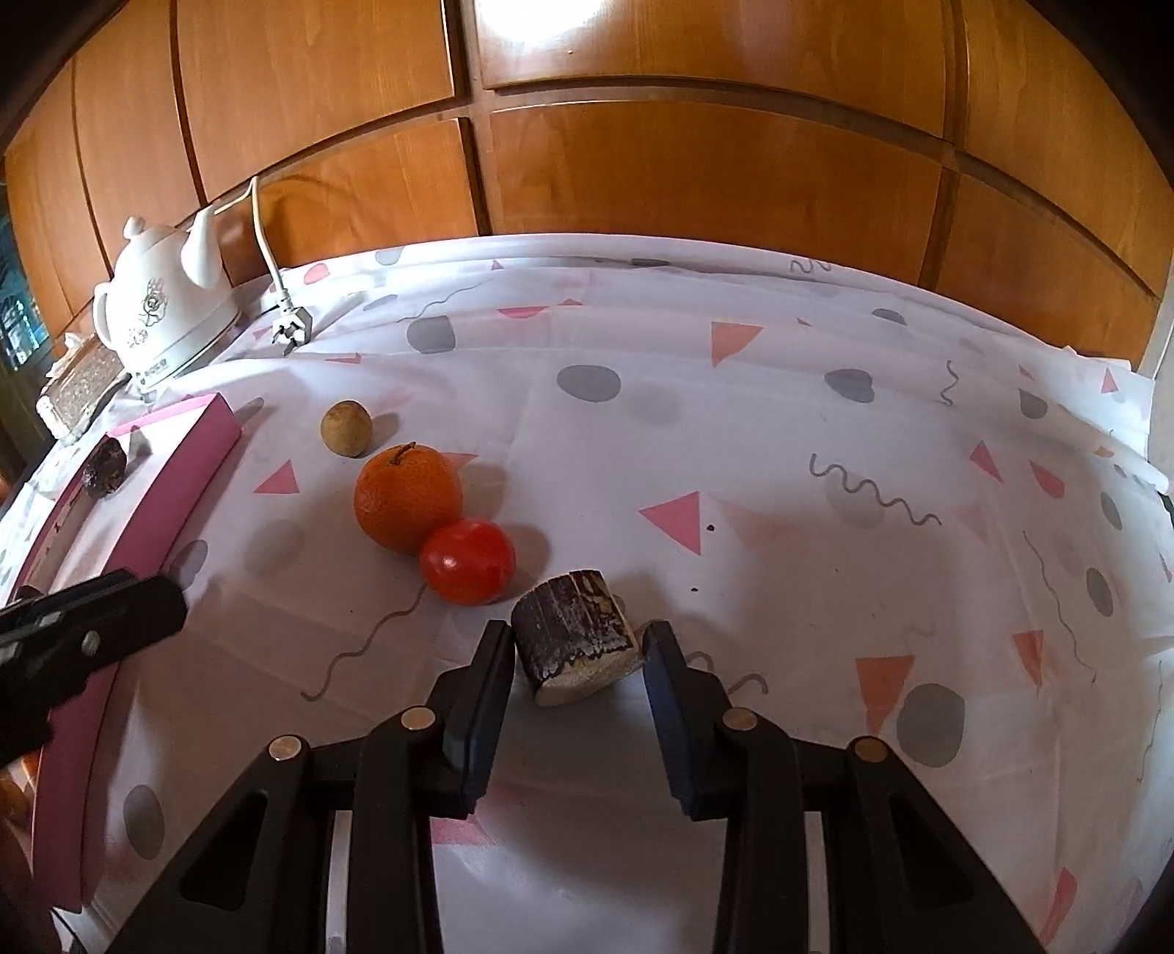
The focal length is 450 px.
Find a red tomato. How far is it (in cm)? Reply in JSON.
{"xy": [467, 558], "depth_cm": 13.2}
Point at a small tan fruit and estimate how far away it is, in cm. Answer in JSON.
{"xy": [348, 422], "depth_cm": 18.2}
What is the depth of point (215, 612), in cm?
13.7
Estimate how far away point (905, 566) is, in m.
0.140
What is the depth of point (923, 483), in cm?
16.5
